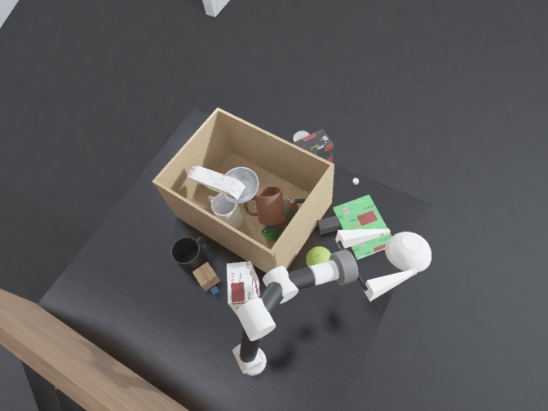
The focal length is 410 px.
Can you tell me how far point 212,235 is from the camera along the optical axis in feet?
3.973

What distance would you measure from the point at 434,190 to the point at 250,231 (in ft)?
4.599

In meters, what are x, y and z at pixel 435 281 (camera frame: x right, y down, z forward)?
(0.801, 0.379, 2.030)

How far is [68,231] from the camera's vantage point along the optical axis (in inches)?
92.96

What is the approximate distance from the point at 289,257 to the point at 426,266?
381 mm

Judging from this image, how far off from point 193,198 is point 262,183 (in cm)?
23.0

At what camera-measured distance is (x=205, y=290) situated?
118.0 centimetres

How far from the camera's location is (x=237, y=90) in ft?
9.015

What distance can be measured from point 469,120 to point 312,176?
5.589 ft

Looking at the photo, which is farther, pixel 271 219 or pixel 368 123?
pixel 368 123

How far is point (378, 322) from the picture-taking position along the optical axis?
109.7 centimetres

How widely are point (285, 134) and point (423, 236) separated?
1016 millimetres

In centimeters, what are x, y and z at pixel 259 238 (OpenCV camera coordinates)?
(-4.4, 10.1, 124.1)

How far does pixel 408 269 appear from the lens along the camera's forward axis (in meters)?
0.903

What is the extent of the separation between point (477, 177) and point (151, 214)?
1817mm

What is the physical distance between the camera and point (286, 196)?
1.300m

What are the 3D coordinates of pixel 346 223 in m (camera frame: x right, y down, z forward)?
(0.219, 0.053, 1.223)

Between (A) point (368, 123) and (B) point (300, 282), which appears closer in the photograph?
(B) point (300, 282)

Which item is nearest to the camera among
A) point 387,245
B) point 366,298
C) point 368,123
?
point 387,245

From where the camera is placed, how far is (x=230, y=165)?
1376 millimetres

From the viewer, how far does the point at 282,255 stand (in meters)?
1.075

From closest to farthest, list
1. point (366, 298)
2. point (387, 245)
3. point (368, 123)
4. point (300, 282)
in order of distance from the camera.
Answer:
point (300, 282)
point (387, 245)
point (366, 298)
point (368, 123)
